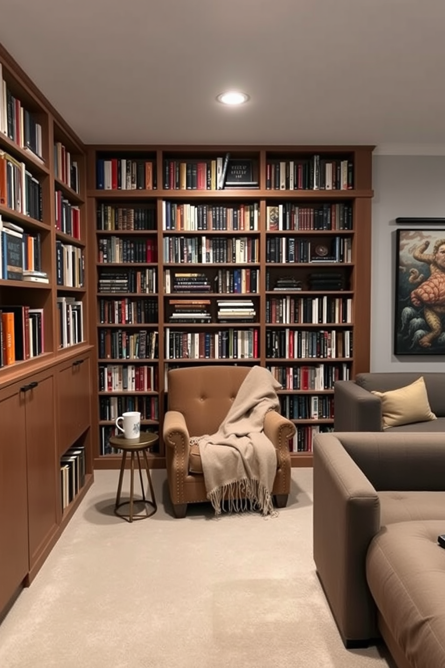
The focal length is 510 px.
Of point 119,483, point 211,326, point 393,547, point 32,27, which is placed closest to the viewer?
point 393,547

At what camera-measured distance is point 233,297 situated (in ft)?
13.6

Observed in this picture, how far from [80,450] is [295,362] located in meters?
1.80

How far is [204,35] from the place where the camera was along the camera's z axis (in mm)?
2205

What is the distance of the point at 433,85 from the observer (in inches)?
109

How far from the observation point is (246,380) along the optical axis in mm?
3643

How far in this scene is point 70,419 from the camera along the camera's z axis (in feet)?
10.5

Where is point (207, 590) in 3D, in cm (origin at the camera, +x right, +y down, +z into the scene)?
(-7, 118, 237)

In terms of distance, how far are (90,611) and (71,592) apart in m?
0.19

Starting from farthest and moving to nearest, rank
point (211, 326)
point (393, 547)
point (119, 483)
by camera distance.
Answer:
point (211, 326) → point (119, 483) → point (393, 547)

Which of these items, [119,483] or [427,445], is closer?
[427,445]

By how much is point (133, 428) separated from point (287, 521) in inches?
43.0

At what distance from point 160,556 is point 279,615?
766 millimetres

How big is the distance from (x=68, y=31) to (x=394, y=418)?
2.97 meters

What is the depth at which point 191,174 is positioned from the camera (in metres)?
3.93

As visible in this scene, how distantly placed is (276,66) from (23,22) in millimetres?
1151

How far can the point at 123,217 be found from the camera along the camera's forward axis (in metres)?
4.01

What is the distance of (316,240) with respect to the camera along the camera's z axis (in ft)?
13.8

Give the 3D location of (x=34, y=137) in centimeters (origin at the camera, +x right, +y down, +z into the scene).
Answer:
(-102, -107, 277)

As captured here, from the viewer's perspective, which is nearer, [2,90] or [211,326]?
[2,90]

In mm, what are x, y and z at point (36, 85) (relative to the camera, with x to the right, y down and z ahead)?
(-980, -1311, 2697)

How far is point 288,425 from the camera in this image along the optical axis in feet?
10.4

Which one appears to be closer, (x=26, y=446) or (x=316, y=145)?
(x=26, y=446)
